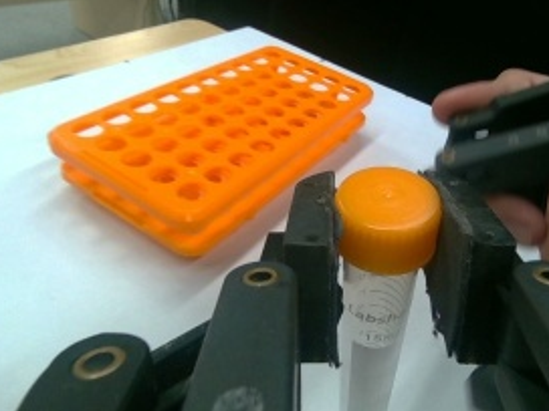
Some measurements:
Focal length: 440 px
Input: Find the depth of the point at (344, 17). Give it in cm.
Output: The depth is 116.3 centimetres.
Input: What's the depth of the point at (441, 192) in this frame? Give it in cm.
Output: Roughly 9.3 centimetres.
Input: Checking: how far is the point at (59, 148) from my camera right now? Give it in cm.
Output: It's about 29.0 centimetres away.
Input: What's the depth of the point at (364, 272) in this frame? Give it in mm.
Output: 91 millimetres or so.
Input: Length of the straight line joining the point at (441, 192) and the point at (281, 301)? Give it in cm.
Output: 4.8 centimetres
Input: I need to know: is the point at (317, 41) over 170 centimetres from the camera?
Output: no
